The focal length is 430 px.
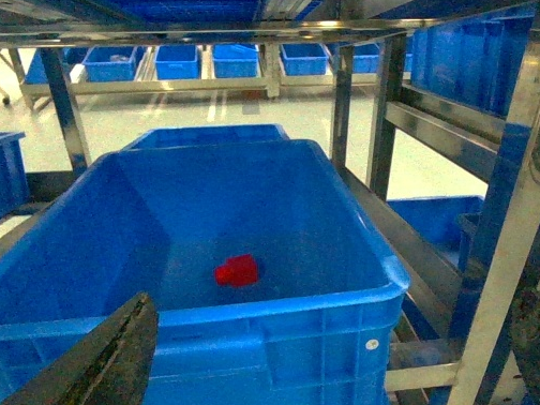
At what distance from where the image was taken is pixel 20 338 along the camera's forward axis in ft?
0.89

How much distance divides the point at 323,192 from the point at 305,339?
12.03 inches

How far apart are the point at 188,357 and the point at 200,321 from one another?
0.03 m

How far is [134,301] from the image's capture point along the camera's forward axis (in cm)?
9.6

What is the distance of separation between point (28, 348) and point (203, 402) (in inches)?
4.84

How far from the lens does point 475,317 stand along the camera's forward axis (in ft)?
1.41

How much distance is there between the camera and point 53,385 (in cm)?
7.3

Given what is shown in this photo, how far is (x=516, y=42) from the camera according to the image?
0.63 metres

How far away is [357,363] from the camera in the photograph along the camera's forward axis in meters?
0.31

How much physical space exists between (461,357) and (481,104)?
495 millimetres

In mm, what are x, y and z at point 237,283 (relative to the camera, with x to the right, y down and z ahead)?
(-46, 115, 610)

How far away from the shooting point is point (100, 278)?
55.8 centimetres

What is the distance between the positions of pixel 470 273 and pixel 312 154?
29.3cm

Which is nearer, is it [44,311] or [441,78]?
[44,311]

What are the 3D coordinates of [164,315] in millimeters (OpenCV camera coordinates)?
(-68, 73, 279)

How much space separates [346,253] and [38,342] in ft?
0.96

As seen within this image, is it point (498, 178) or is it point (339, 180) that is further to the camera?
point (339, 180)

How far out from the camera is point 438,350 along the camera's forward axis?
0.47m

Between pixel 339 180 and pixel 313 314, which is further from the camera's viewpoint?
pixel 339 180

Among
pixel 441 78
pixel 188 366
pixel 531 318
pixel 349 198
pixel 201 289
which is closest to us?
pixel 531 318

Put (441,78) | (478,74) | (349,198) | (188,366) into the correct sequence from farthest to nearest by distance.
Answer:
(441,78) > (478,74) > (349,198) > (188,366)

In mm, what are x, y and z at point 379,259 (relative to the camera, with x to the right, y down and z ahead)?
(88, 46, 339)

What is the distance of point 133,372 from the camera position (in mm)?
82
